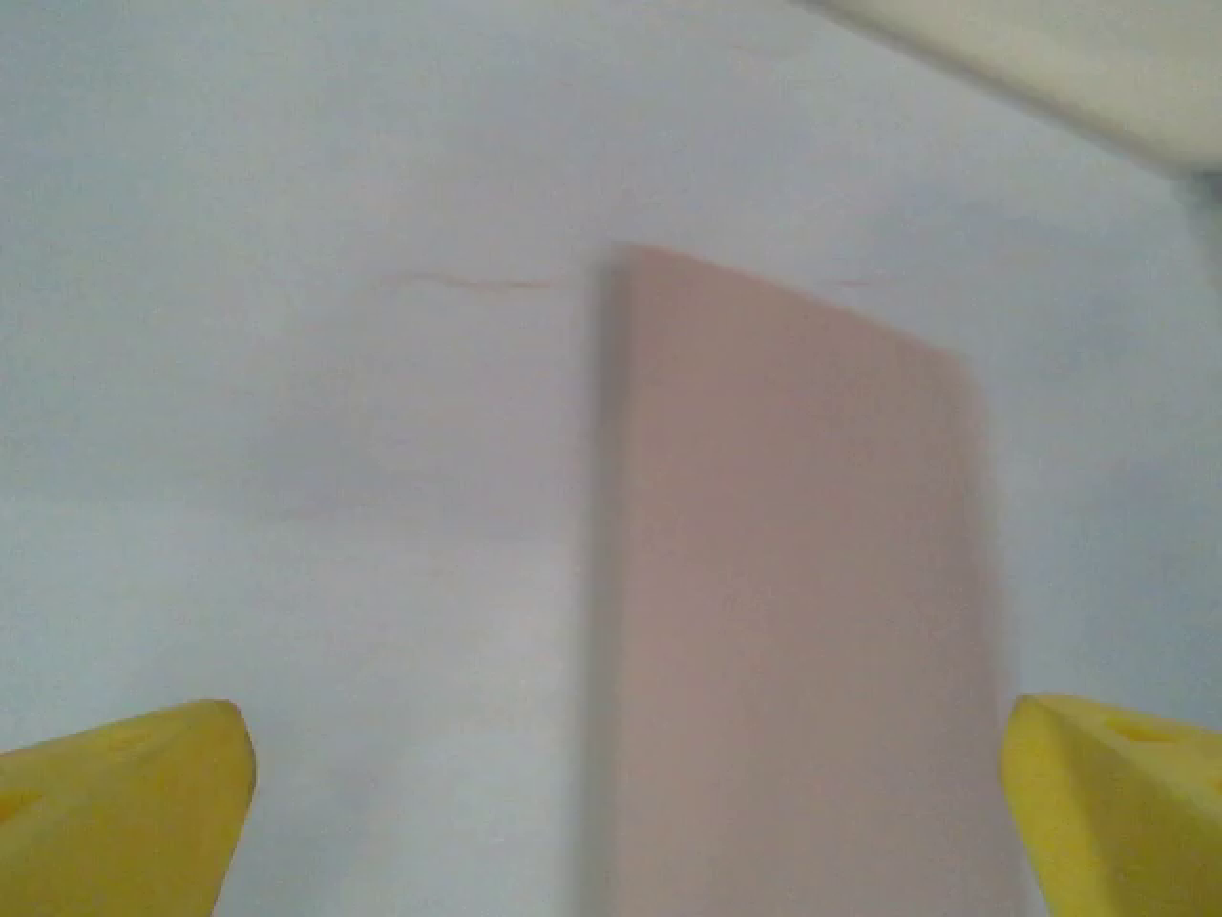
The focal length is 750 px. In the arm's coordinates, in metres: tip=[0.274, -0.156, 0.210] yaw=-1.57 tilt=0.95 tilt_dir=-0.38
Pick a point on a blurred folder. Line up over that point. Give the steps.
Blurred folder: at (793, 612)
Going straight down, the gripper lands at: (364, 764)
Error right in the image ~ 0.183 m
Error up in the image ~ 0.066 m
Image right, in the arm's axes = (cos(yaw), sin(yaw)) = (cos(-1.57), sin(-1.57)) = (0.001, -1.000)
Image up, in the arm's axes = (-sin(yaw), cos(yaw)) = (1.000, 0.001)
Move = error right * image right + error up * image up = 0.183 * (0.001, -1.000) + 0.066 * (1.000, 0.001) = (0.066, -0.183) m
New position = tip + move = (0.274, -0.156) + (0.066, -0.183) = (0.340, -0.339) m
Distance to move = sqrt(0.066**2 + (-0.183)**2) = 0.195 m
Lined up before the move (within 0.02 m)? 0.195 >= 0.02, so no
